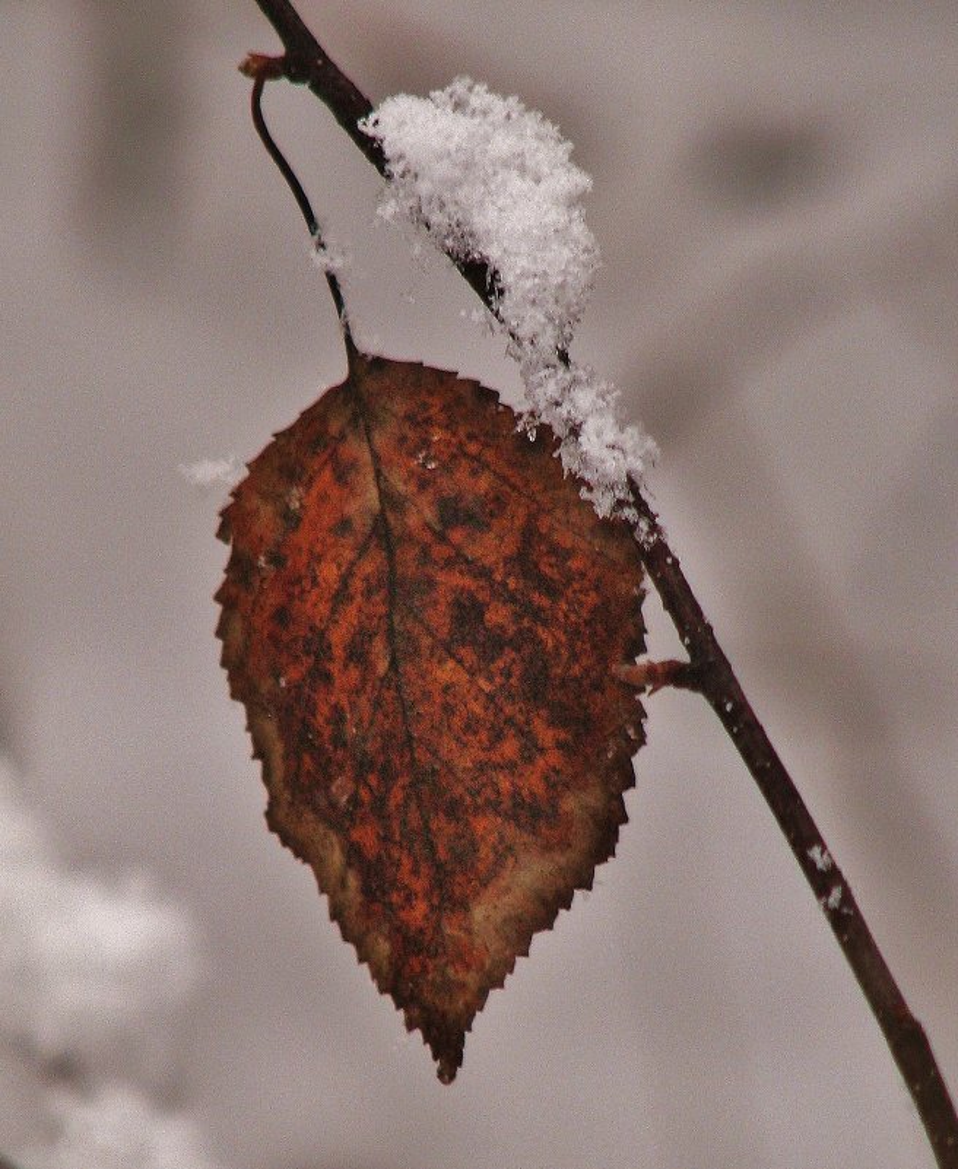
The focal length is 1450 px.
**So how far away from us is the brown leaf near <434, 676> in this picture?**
4.3 in.

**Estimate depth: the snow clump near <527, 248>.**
4.2 in.

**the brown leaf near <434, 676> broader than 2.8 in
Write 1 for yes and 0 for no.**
0

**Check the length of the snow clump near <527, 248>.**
1.4 in.

